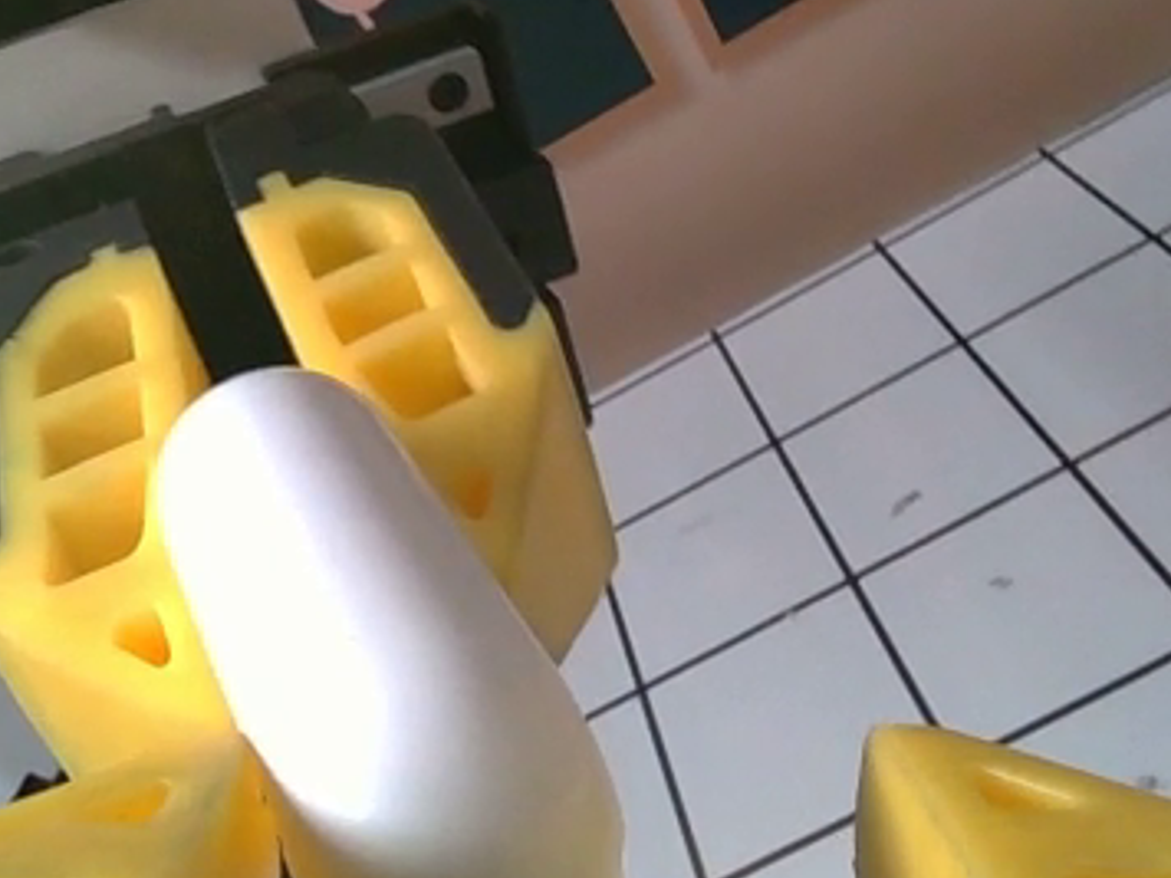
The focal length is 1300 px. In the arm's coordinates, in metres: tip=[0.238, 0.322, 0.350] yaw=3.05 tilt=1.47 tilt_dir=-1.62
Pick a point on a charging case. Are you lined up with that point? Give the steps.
Charging case: at (370, 672)
Spot straight below the gripper: (573, 802)
Offset right in the picture ≈ -0.007 m
Offset up in the picture ≈ 0.000 m
Picture right, in the arm's axes = (cos(yaw), sin(yaw)) = (cos(3.05), sin(3.05)) = (-0.996, 0.091)
Picture up, in the arm's axes = (-sin(yaw), cos(yaw)) = (-0.091, -0.996)
Move = offset right · picture right + offset up · picture up = -0.007 · (-0.996, 0.091) + 0.000 · (-0.091, -0.996) = (0.007, -0.001) m
New position = tip + move = (0.238, 0.322) + (0.007, -0.001) = (0.245, 0.321) m
Distance to move = √(0.007² + (-0.001)²) = 0.007 m
Lined up (within 0.02 m)? 0.007 < 0.02, so yes
